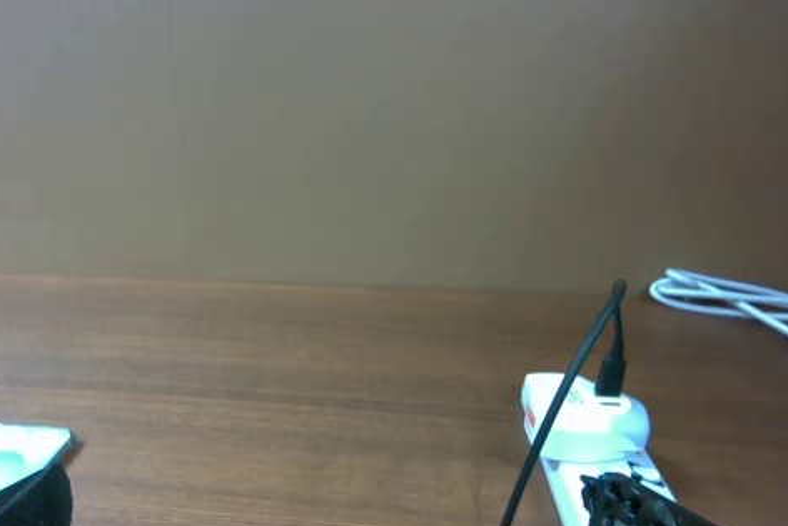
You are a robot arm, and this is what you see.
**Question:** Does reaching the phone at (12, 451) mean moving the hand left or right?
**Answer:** left

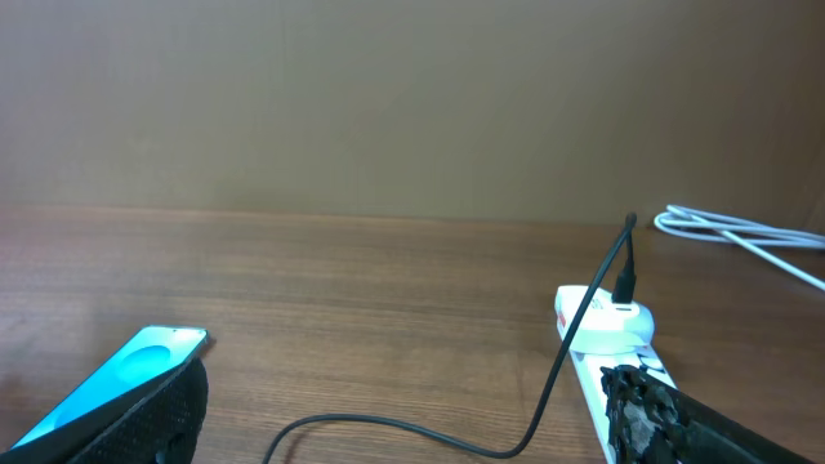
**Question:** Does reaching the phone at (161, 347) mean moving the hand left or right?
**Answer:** left

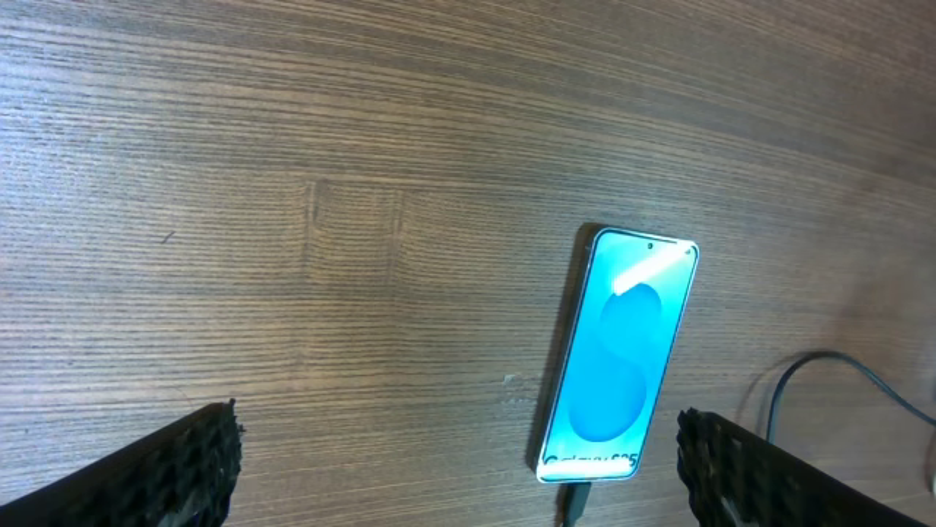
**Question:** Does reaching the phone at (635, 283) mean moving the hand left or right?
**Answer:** right

